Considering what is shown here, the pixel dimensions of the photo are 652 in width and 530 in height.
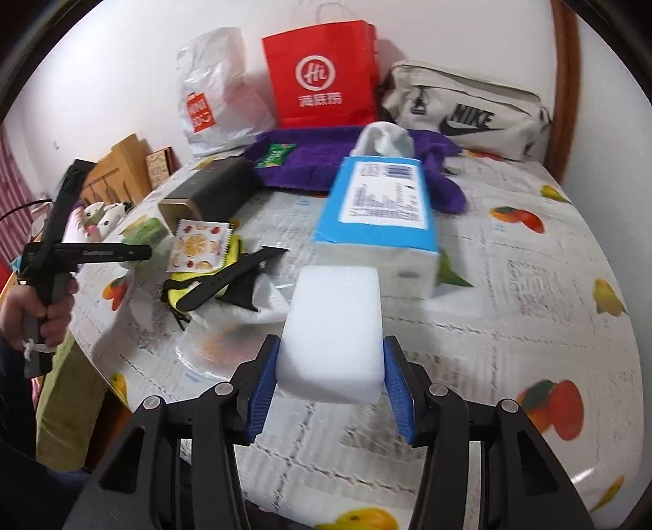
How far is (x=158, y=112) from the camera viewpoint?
24.48 inches

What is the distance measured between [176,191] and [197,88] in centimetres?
34.7

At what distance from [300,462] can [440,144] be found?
407 millimetres

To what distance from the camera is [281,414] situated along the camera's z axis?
5.88 inches

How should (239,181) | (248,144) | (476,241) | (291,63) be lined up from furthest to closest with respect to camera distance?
1. (248,144)
2. (291,63)
3. (239,181)
4. (476,241)

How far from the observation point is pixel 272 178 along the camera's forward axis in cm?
32.6

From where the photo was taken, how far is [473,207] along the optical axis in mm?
278

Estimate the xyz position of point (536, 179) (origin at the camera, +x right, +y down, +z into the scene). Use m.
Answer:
(0.398, -0.190, 0.338)

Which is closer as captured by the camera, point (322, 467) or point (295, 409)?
point (322, 467)

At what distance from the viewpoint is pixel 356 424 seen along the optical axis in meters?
0.141

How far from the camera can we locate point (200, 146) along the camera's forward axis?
1.762ft

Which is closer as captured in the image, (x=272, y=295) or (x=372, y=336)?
(x=372, y=336)

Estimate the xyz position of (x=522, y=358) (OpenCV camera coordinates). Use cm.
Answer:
(15.0, 6.4, 14.8)

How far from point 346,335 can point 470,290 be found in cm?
14.2

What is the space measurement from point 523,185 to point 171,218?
0.549 metres

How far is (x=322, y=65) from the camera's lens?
15.00 inches

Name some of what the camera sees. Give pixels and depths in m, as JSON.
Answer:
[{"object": "purple cloth", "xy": [326, 155], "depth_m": 0.415}, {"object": "white foam block", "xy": [333, 325], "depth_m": 0.118}, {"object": "small green packet", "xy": [276, 155], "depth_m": 0.436}, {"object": "citrus-print sachet", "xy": [199, 245], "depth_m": 0.234}, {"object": "blue tissue box", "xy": [378, 215], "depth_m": 0.181}, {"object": "yellow pouch", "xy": [178, 297], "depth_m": 0.196}]

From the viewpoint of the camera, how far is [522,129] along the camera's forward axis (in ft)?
1.091
